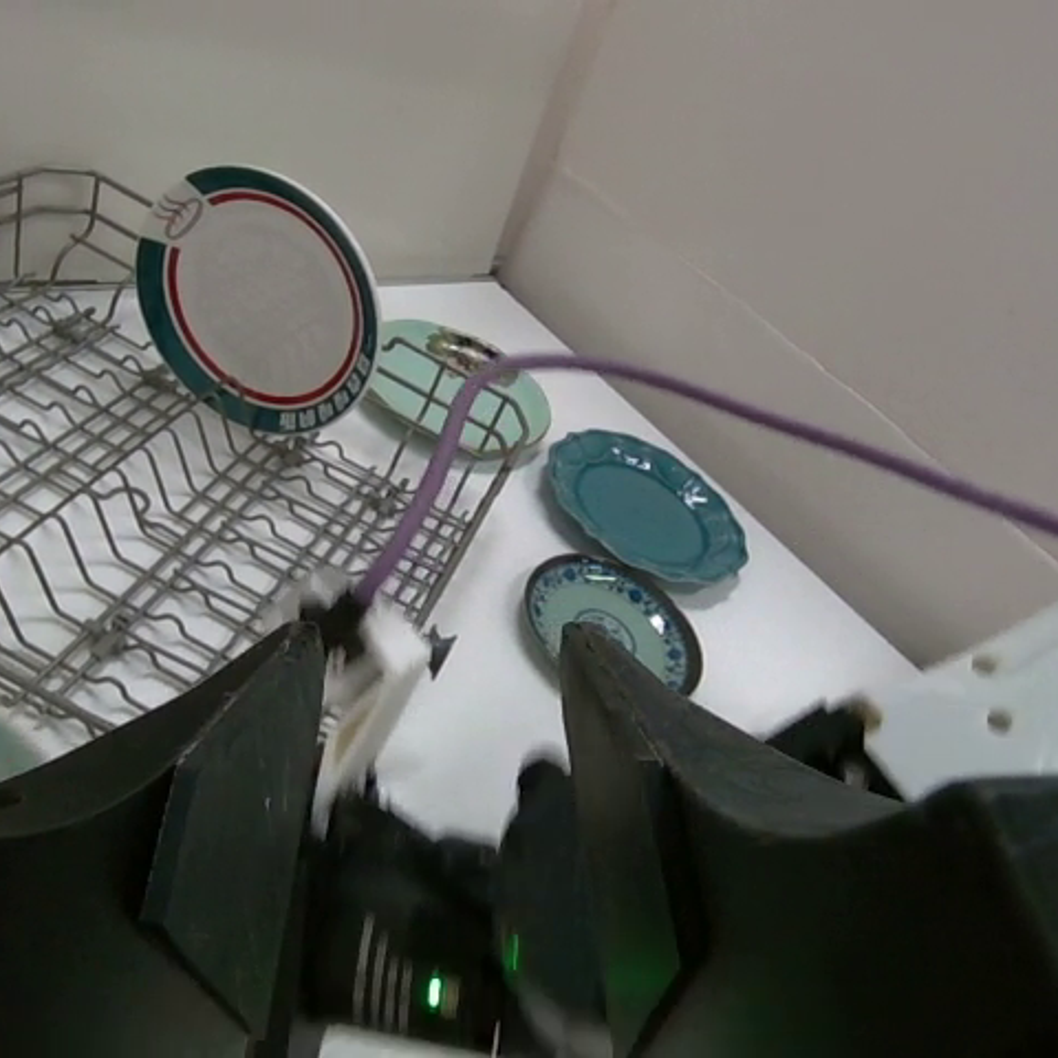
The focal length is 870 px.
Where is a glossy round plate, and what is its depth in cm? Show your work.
Position in the image: (256, 292)
Edge pixels: (159, 199), (357, 397)
Apparent size = sqrt((357 - 159)^2 + (397 - 199)^2) = 280 px
Real size ≈ 19.4 cm
Distance from the camera = focal length * real size / apparent size = 870 * 19.4 / 280 = 60.3 cm
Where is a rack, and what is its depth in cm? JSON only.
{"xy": [3, 505], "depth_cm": 53.6}
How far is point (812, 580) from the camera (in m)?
0.860
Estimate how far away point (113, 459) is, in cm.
60.5
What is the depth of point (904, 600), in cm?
85.5
